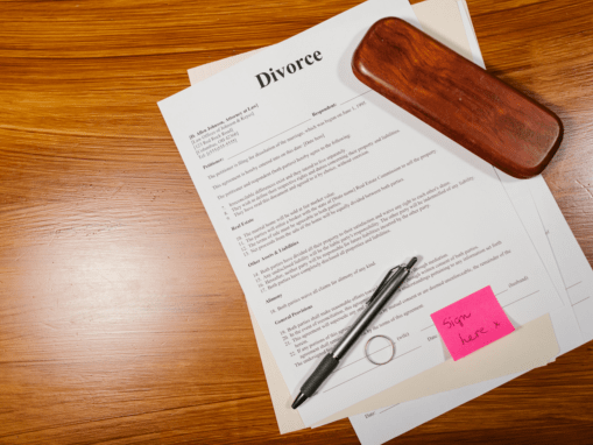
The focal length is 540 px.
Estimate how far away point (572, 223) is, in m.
0.412
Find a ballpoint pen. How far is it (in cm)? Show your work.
Location: (354, 330)
Edges: (293, 408), (414, 258)
Apparent size = sqrt((414 - 293)^2 + (408 - 258)^2) = 193 px
Real size ≈ 14.6 cm
Depth = focal length * real size / apparent size = 540 * 14.6 / 193 = 40.8 cm
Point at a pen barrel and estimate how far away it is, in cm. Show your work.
Location: (369, 315)
Edges: (333, 357), (407, 269)
Apparent size = sqrt((407 - 333)^2 + (357 - 269)^2) = 115 px
Real size ≈ 8.6 cm
Depth = focal length * real size / apparent size = 540 * 8.6 / 115 = 40.4 cm
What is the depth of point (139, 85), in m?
0.419
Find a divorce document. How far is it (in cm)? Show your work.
Location: (347, 207)
Edges: (232, 68), (466, 340)
Apparent size = sqrt((466 - 232)^2 + (340 - 68)^2) = 359 px
Real size ≈ 27.6 cm
Depth = focal length * real size / apparent size = 540 * 27.6 / 359 = 41.5 cm
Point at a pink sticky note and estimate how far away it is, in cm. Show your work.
Location: (472, 323)
Edges: (439, 334), (502, 310)
Apparent size = sqrt((502 - 439)^2 + (334 - 310)^2) = 67 px
Real size ≈ 5.2 cm
Depth = focal length * real size / apparent size = 540 * 5.2 / 67 = 41.9 cm
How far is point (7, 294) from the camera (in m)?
0.434
